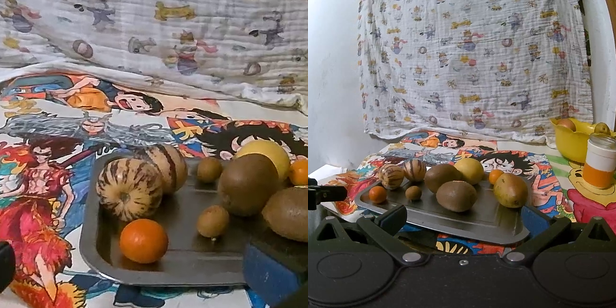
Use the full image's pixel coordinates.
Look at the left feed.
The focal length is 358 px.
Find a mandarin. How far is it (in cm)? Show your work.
Position in the image: (144, 241)
Endpoints: (118, 242), (168, 242)
Size in pixels = 168 - 118 = 50 px
Actual size ≈ 3.5 cm
Distance = focal length × actual size / size in pixels = 358 × 3.5 / 50 = 25.1 cm
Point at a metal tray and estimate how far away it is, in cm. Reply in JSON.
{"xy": [91, 249], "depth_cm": 23.9}
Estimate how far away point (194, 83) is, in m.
0.62
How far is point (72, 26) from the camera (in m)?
0.58
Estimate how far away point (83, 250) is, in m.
0.24
